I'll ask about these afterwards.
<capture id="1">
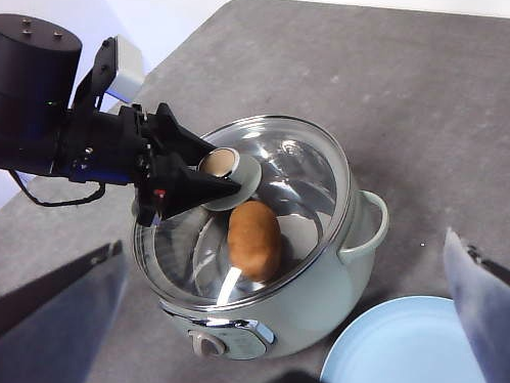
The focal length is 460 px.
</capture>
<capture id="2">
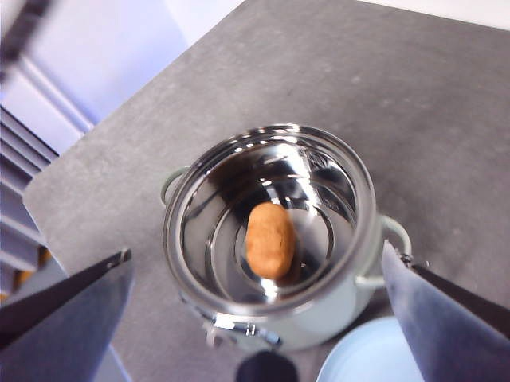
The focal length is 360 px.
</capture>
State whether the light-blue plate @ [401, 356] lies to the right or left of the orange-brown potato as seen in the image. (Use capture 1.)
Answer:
right
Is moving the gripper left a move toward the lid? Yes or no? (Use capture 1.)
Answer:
Yes.
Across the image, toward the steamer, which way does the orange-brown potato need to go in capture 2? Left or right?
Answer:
left
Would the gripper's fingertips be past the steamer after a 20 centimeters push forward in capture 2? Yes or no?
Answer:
No.
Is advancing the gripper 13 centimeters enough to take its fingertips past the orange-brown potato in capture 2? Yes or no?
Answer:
No.
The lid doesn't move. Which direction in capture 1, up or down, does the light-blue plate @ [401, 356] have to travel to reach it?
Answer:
up
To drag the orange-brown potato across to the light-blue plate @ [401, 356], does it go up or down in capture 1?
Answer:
down
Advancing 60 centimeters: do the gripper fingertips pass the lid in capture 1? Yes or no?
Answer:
Yes.
